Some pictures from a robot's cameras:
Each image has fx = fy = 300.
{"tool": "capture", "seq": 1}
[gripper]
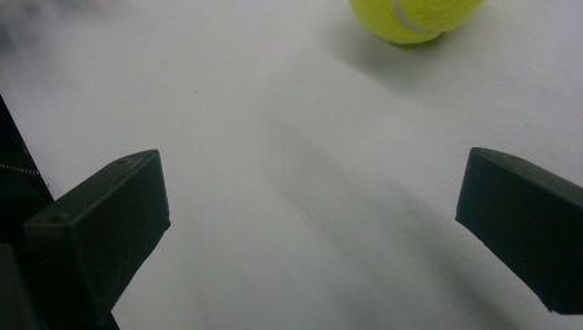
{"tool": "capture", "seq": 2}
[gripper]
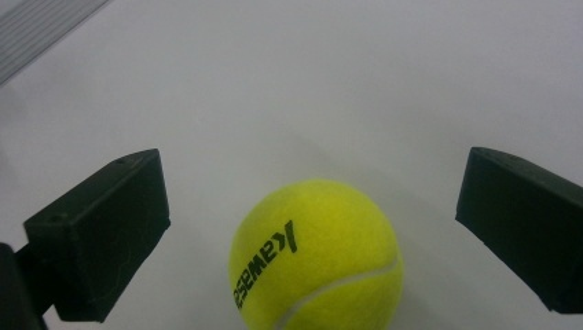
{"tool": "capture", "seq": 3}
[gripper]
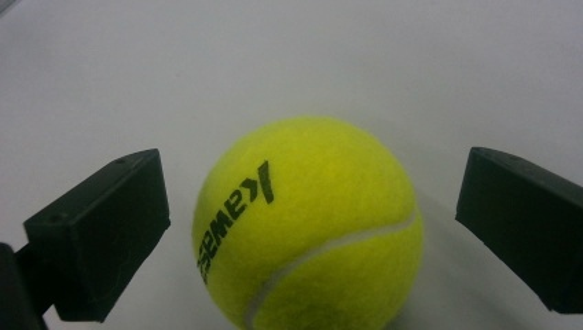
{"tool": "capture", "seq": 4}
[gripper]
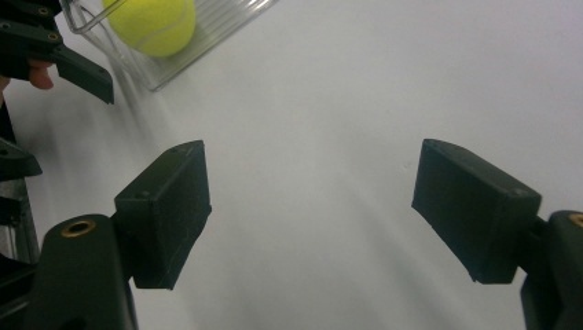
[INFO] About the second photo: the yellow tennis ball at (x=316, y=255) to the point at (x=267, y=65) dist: 0.157 m
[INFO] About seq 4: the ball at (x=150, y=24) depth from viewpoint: 0.219 m
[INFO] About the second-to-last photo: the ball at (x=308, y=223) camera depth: 0.062 m
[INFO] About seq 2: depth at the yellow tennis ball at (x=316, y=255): 0.090 m
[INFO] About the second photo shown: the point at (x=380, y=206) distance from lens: 0.155 m
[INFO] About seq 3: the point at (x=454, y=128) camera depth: 0.126 m
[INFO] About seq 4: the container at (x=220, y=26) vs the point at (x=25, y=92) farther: the point at (x=25, y=92)
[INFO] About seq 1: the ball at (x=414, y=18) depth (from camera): 0.123 m
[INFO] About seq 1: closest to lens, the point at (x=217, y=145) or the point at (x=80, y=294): the point at (x=80, y=294)
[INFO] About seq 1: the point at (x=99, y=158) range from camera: 0.194 m
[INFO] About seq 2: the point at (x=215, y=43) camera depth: 0.231 m
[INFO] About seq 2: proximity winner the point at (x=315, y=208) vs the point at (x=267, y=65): the point at (x=315, y=208)
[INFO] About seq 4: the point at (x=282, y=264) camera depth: 0.172 m
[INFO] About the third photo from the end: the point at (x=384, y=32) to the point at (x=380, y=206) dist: 0.124 m
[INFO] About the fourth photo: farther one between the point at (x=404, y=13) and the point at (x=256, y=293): the point at (x=404, y=13)
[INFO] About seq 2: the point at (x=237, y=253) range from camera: 0.104 m
